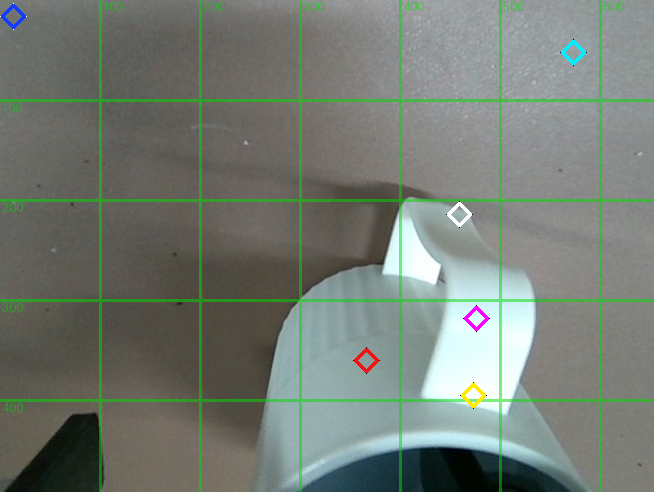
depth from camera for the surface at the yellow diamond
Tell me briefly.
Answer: The camera is 0.112 m from the surface at the yellow diamond.
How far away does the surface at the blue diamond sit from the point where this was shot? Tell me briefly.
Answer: Roughly 0.166 m from the viewpoint.
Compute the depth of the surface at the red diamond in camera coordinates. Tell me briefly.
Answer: Depth: 0.132 m.
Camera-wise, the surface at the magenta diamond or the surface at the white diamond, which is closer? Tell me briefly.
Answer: That would be the surface at the magenta diamond.
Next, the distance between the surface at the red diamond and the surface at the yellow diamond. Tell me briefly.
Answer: Around 0.028 m.
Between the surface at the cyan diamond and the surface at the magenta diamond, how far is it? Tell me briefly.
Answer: About 0.111 m apart.
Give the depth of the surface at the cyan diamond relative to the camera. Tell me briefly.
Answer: The camera is 0.171 m from the surface at the cyan diamond.
